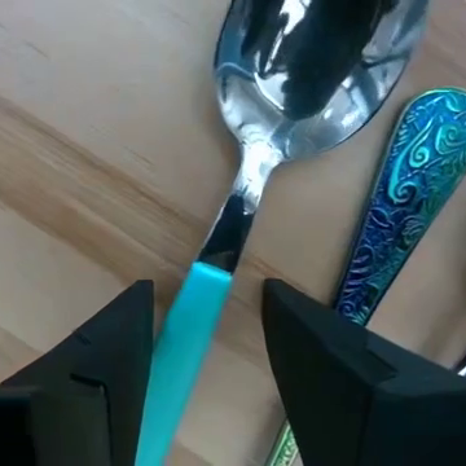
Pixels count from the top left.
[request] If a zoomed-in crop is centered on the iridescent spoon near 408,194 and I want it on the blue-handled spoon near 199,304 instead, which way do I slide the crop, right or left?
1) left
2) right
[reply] 1
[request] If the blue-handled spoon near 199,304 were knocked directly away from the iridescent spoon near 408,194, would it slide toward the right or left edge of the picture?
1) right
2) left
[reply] 2
